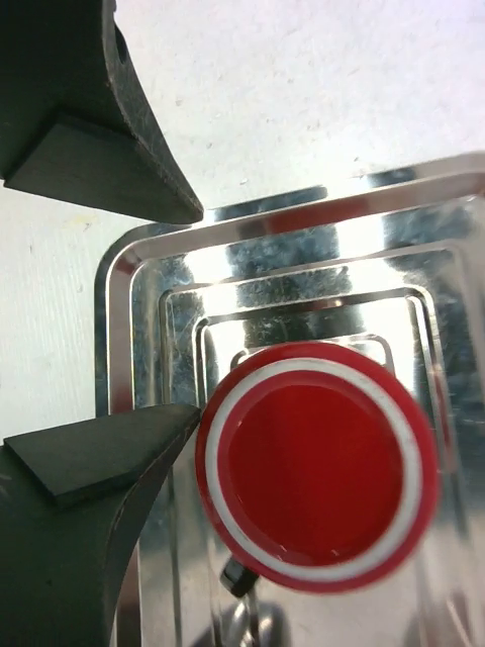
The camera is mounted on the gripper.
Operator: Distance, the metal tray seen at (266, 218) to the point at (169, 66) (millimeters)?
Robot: Roughly 144 millimetres.
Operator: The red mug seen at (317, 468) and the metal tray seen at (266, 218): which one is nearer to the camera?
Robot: The red mug.
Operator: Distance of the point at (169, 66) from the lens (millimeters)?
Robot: Roughly 280 millimetres.
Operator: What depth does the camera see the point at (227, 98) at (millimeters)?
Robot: Roughly 261 millimetres.
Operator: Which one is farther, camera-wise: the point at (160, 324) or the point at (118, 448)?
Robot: The point at (160, 324).
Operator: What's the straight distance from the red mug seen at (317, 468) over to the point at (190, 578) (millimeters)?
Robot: Roughly 135 millimetres.
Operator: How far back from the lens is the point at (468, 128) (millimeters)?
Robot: Roughly 213 millimetres.
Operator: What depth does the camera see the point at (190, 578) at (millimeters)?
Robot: Roughly 217 millimetres.
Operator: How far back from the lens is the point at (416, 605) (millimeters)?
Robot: Roughly 185 millimetres.
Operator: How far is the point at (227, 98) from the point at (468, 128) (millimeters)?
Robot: Roughly 147 millimetres.
